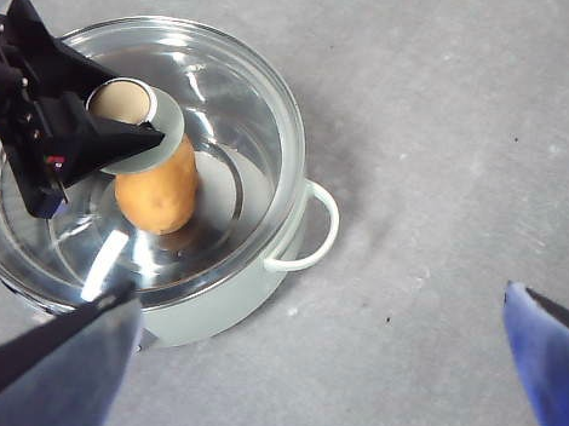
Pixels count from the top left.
[INFO] sideways offset of the lid at pixel (65, 258) from fingertips (inches): left 8.2
[INFO] fingers to the lid at pixel (65, 258) forward along the gripper's pointing direction (inches): 11.0
